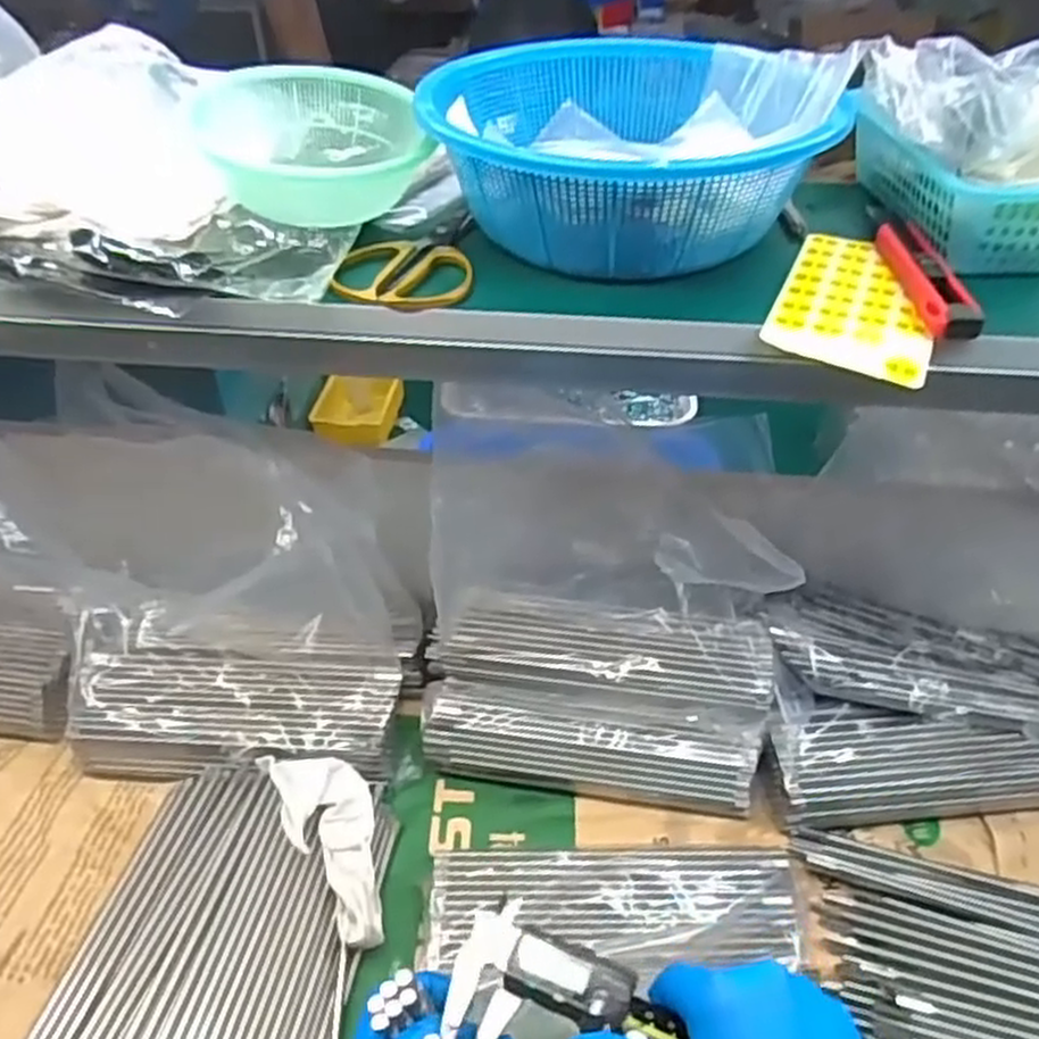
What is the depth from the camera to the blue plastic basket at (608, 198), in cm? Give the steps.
Edge pixels: (416, 115), (856, 115)
Physical span across the view ≈ 30.4 cm
Apparent span = 856 - 416 = 440 px
Focal length ≈ 870 px
Distance from the camera = focal length × physical span / apparent span = 870 × 30.4 / 440 = 60.1 cm
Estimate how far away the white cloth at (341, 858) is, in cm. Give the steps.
Edge pixels: (306, 759), (379, 945)
Physical span across the view ≈ 16.2 cm
Apparent span = √((379 - 306)² + (945 - 759)²) = 200 px
Distance from the camera = focal length × physical span / apparent span = 870 × 16.2 / 200 = 70.5 cm
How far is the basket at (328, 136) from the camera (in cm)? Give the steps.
Edge pixels: (194, 135), (437, 144)
Physical span across the view ≈ 17.0 cm
Apparent span = √((437 - 194)² + (144 - 135)²) = 243 px
Distance from the camera = focal length × physical span / apparent span = 870 × 17.0 / 243 = 60.9 cm
